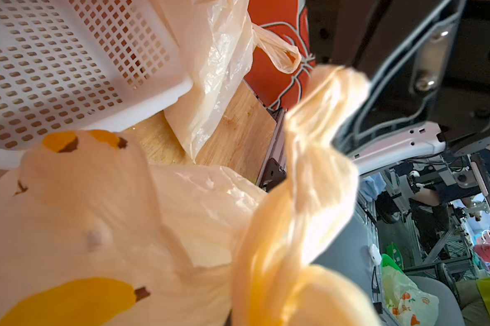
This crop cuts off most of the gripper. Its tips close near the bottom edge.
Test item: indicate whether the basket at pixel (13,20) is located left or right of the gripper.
Left!
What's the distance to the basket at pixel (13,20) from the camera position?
33.6 cm from the camera.
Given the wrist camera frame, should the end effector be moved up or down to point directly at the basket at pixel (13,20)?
It has to go up to point at the basket at pixel (13,20).
